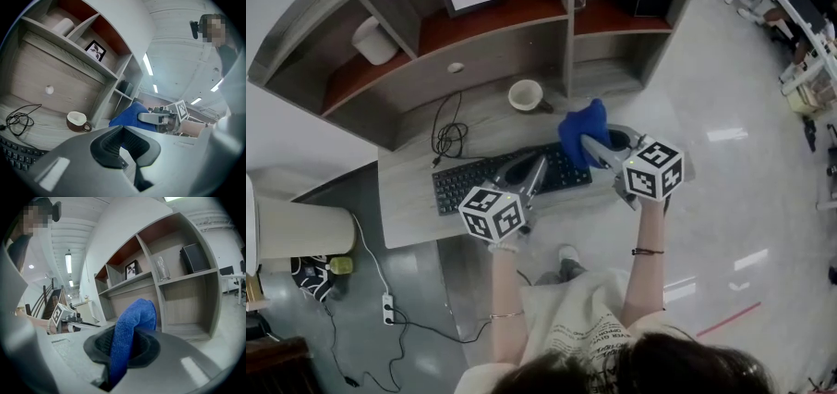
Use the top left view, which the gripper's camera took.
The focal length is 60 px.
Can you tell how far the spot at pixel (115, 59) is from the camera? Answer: The camera is 0.414m from the spot at pixel (115, 59).
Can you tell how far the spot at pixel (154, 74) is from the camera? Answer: The camera is 2.887m from the spot at pixel (154, 74).
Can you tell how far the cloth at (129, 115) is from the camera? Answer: The camera is 0.171m from the cloth at (129, 115).
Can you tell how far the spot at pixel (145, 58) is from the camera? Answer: The camera is 1.662m from the spot at pixel (145, 58).
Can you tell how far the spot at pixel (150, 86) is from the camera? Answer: The camera is 4.554m from the spot at pixel (150, 86).
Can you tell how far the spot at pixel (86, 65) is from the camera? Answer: The camera is 0.276m from the spot at pixel (86, 65).
